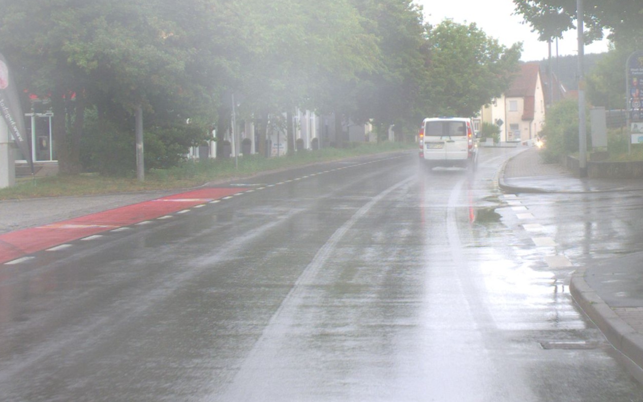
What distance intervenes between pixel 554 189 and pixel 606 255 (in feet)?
59.6

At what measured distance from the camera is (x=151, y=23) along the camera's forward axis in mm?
41898

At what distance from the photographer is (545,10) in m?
44.8

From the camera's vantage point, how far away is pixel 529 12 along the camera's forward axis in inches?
1763

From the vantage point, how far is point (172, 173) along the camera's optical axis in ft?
150

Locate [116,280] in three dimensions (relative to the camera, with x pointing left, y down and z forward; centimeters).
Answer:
(490, 189, 4193)

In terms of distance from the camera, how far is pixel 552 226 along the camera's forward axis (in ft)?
82.4

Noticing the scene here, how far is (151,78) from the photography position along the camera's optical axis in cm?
4096

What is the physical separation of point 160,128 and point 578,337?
33638 mm

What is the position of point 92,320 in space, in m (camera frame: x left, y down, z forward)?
(5.42, 2.81, 41.56)

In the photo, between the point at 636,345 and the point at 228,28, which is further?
the point at 228,28

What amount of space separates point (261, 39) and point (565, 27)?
27.7ft

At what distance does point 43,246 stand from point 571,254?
6978mm

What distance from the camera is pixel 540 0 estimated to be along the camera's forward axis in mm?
43499

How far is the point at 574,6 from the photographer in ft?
145

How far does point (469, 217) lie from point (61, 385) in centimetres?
4710

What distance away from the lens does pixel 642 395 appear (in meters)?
10.1

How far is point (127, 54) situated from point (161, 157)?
9934 millimetres

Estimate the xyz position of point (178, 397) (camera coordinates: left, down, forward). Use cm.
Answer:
(82, 112, 1006)
